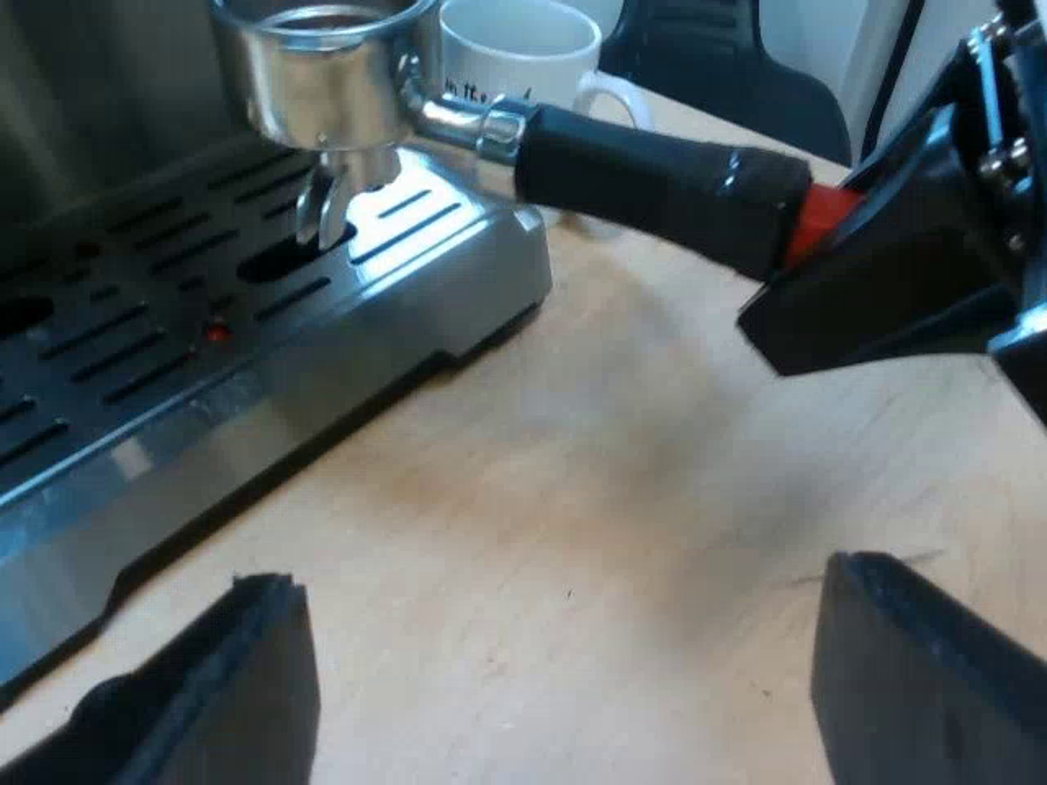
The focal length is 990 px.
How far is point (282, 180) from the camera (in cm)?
42.0
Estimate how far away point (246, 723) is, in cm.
9.6
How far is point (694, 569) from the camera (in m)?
0.362
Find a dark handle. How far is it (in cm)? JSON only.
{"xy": [725, 203], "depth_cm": 23.4}
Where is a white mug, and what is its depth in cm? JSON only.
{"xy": [540, 69], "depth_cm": 46.0}
